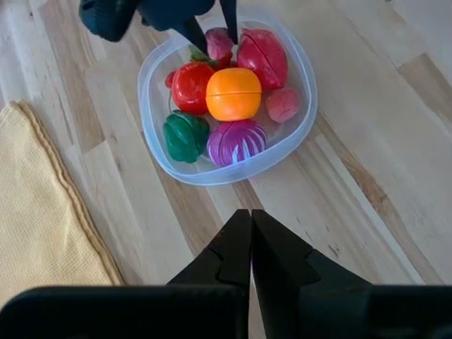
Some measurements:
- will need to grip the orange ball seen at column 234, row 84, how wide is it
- 4.9 centimeters
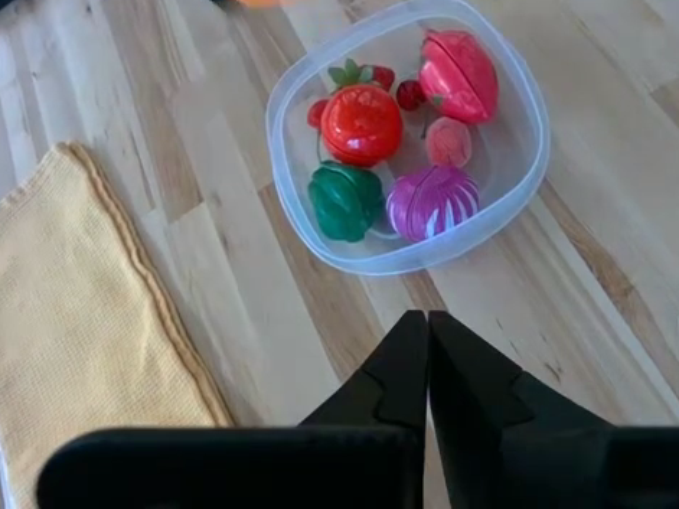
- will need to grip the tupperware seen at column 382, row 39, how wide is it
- 18.3 centimeters
